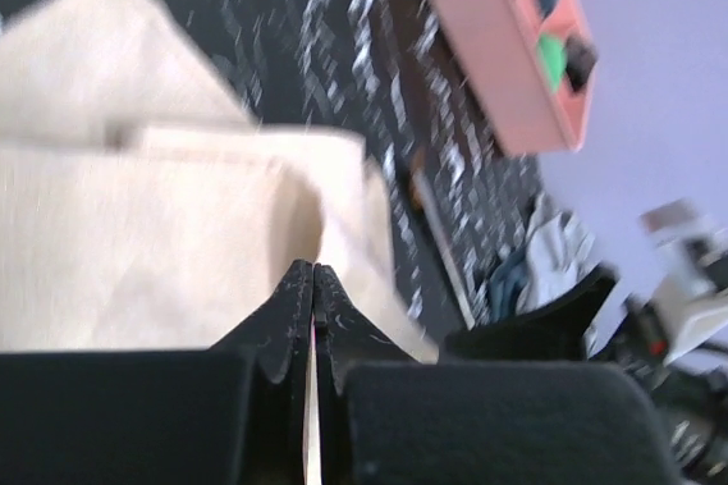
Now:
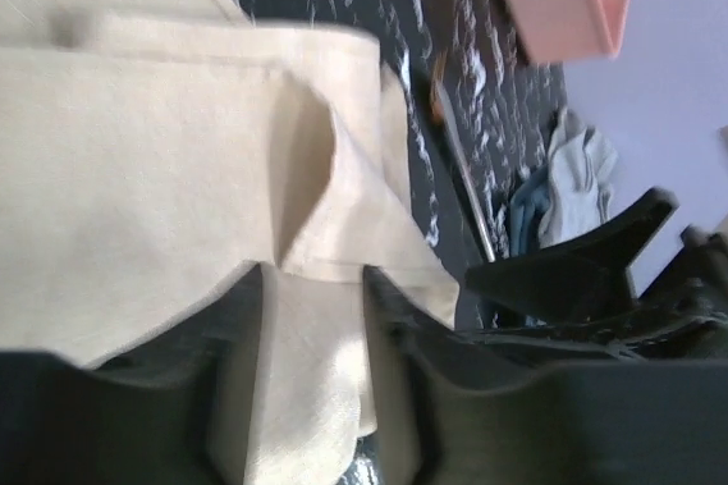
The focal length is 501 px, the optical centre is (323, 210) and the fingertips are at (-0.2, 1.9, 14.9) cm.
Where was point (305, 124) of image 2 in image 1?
[299, 209]
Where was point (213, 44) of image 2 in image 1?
[226, 146]
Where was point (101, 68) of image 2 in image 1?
[142, 165]
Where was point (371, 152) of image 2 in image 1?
[356, 233]
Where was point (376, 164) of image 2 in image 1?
[361, 242]
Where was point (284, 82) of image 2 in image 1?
[282, 175]
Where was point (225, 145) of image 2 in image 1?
[234, 226]
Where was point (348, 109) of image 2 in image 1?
[336, 197]
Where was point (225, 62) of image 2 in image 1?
[236, 160]
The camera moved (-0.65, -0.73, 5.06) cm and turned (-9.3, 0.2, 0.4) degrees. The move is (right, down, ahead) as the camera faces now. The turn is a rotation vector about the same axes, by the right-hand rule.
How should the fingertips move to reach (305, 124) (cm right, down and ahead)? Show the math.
In image 1: (299, 209)
Lens distortion: small
Without the rotation = (299, 209) rotated by (9.3, -0.2, -0.4) degrees = (297, 127)
Disparity in x = 297 - 305 = -8 px, too small to triangulate
Depth ~ 27.4 cm
Right of the camera = (x - centre x) * depth / focal length = (305 - 323) * 27.4 / 501 = -1.0 cm
Down from the camera = (y - centre y) * depth / focal length = (124 - 210) * 27.4 / 501 = -4.7 cm
From the fingertips = (right, down, depth) - fingertips = (-1.0, -4.7, 27.4) - (-0.2, 1.9, 14.9) = (-0.8, -6.6, 12.5) cm
Between the fingers? no
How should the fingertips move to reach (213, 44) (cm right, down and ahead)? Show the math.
In image 1: (226, 146)
Lens distortion: small, but the point shifts too little to triangulate reliably
Depth ~ 23.8 cm
Right of the camera = (x - centre x) * depth / focal length = (213 - 323) * 23.8 / 501 = -5.2 cm
Down from the camera = (y - centre y) * depth / focal length = (44 - 210) * 23.8 / 501 = -7.9 cm
From the fingertips = (right, down, depth) - fingertips = (-5.2, -7.9, 23.8) - (-0.2, 1.9, 14.9) = (-5.0, -9.8, 8.9) cm
Between the fingers? no
